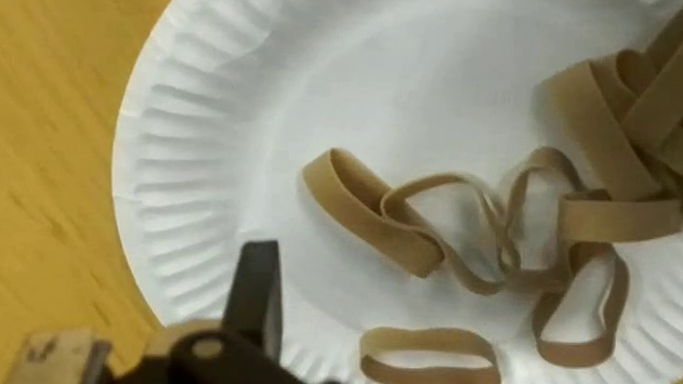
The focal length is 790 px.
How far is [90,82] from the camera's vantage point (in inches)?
10.23

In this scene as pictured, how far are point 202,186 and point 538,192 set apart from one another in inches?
4.48

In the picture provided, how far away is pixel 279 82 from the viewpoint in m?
0.251

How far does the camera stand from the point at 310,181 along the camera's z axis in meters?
0.266

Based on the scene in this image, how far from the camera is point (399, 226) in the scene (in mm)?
266

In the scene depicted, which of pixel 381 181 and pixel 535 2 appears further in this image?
pixel 381 181

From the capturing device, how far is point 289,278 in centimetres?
28.9

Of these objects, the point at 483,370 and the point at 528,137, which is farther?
the point at 483,370

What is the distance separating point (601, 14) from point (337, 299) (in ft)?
0.444

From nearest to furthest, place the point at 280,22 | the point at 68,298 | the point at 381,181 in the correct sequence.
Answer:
the point at 280,22 → the point at 381,181 → the point at 68,298

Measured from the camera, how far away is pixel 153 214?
270 mm

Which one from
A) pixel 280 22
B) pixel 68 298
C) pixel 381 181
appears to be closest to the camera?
pixel 280 22

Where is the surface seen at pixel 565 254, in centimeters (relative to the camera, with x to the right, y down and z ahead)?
(7.7, 2.2, 27.3)

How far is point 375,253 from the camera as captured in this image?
0.285m

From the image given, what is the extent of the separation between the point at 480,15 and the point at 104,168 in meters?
0.136

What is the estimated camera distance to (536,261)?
283 millimetres

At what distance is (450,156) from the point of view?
0.874ft

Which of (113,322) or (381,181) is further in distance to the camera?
(113,322)

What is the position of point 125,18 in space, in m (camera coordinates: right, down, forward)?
(-0.067, -0.054, 0.249)

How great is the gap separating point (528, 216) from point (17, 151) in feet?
0.580

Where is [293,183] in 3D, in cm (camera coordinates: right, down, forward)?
(-1.6, -0.3, 27.1)

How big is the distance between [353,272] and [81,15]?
12.6 centimetres

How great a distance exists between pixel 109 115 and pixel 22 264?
73 mm
